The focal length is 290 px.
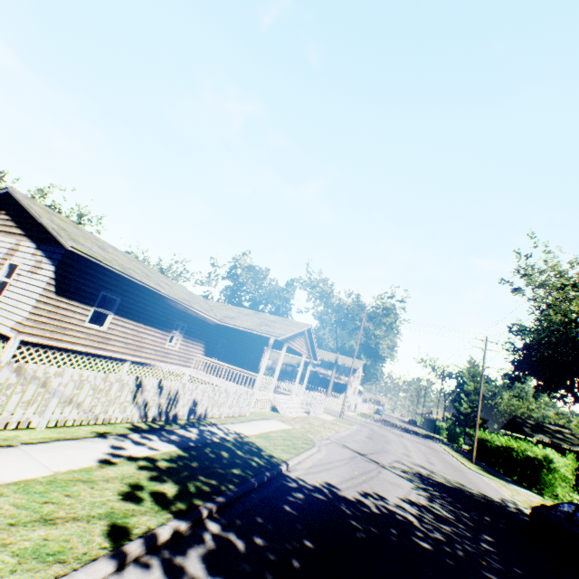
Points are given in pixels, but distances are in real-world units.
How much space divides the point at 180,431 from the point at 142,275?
8.90 meters

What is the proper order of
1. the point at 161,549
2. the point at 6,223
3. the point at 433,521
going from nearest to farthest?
the point at 161,549, the point at 433,521, the point at 6,223

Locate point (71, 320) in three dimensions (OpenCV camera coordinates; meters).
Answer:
(-8.82, 1.27, 11.74)

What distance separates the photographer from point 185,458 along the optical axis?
670 centimetres

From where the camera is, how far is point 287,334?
18.3 m

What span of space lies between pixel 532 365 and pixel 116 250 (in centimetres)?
8401

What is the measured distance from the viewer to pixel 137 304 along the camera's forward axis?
14.5 m

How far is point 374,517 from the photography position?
7020 mm

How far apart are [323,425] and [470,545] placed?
13.2m

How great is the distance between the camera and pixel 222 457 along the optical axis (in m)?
7.52

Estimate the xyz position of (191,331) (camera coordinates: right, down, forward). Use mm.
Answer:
(-6246, 2677, 18422)

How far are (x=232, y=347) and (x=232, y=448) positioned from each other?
14.9 m

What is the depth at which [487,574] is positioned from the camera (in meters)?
5.96

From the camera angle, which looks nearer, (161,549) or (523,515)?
(161,549)

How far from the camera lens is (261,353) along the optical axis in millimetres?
28188

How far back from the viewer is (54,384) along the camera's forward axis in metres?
6.14

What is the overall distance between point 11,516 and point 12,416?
3026mm

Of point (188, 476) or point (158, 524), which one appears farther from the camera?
point (188, 476)

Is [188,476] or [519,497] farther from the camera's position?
[519,497]

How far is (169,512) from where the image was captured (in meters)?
4.44

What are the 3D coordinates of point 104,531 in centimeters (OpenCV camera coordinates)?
(-231, 303, 362)

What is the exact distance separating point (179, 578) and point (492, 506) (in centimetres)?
1431

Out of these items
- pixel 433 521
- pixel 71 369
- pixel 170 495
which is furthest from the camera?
pixel 433 521
